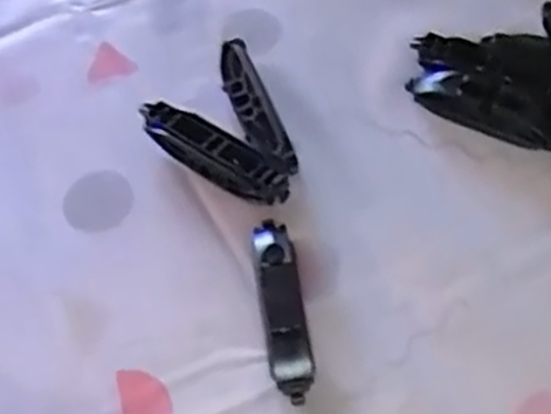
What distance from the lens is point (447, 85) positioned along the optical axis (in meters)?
0.421

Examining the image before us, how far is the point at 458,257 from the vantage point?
1.272ft

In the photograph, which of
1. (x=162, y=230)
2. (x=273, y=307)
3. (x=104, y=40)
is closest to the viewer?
(x=273, y=307)

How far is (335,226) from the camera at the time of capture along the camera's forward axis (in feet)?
1.301

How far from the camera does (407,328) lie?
1.207ft

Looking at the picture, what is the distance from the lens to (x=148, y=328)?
14.85 inches

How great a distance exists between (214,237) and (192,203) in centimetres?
2.2

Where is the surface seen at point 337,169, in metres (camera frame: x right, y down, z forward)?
(0.030, -0.018, 0.413)

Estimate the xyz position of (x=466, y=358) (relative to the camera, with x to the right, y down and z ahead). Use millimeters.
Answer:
(82, 65, 361)

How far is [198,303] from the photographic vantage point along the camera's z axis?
1.259 feet

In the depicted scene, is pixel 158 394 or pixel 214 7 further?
pixel 214 7

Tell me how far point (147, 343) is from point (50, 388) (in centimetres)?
4.4

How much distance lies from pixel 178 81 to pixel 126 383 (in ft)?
0.520

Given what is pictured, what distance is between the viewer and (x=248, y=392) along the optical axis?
0.360m

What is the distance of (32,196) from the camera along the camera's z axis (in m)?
0.402

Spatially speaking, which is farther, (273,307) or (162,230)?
(162,230)

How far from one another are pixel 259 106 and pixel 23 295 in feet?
0.456

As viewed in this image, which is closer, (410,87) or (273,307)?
(273,307)

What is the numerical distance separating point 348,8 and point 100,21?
0.130 meters

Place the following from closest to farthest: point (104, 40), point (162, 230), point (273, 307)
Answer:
point (273, 307), point (162, 230), point (104, 40)

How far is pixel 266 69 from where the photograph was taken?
44.4 cm

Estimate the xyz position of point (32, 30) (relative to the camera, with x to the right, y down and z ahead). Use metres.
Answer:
(-0.125, -0.091, 0.453)
